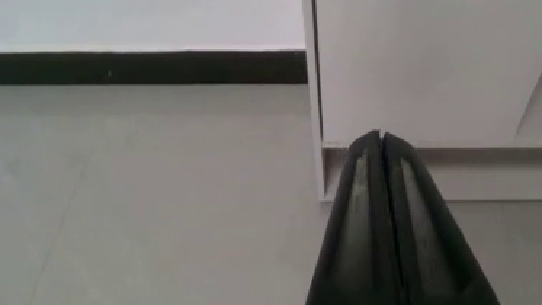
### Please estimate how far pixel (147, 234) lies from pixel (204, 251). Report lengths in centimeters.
7.5 cm

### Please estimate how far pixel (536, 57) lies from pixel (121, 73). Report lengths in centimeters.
56.3 cm

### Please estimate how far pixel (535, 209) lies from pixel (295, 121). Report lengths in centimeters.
33.8 cm

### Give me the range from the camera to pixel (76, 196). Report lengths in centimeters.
63.3 cm

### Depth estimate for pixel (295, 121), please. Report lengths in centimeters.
67.0 cm

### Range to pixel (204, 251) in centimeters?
56.5 cm

